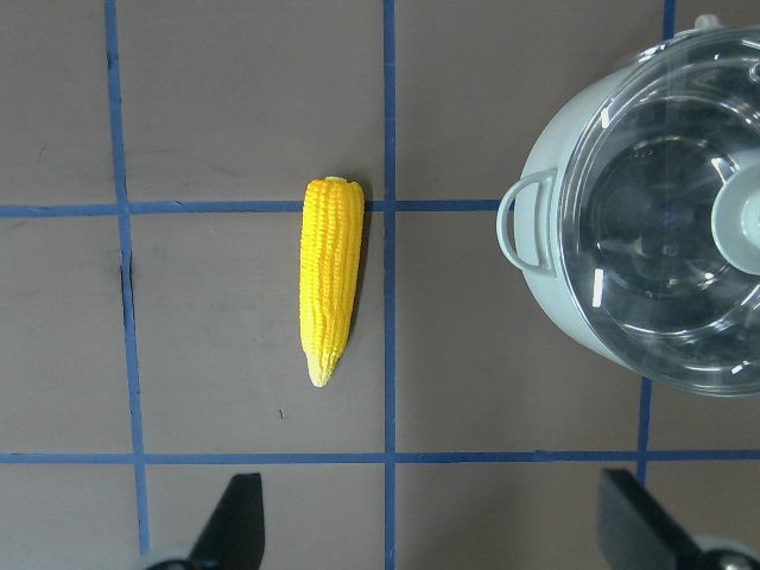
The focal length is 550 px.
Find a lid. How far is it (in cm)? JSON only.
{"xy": [660, 202], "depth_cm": 44.7}
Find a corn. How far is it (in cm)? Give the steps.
Location: (334, 202)
Edge pixels: (320, 386), (335, 177)
Size in pixels = sqrt((335 - 320)^2 + (386 - 177)^2) = 210 px
Real size: about 18.3 cm
Depth = focal length * real size / size in pixels = 550 * 18.3 / 210 = 47.9 cm
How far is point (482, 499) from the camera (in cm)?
52.5
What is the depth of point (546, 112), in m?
0.479
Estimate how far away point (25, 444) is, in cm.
52.0
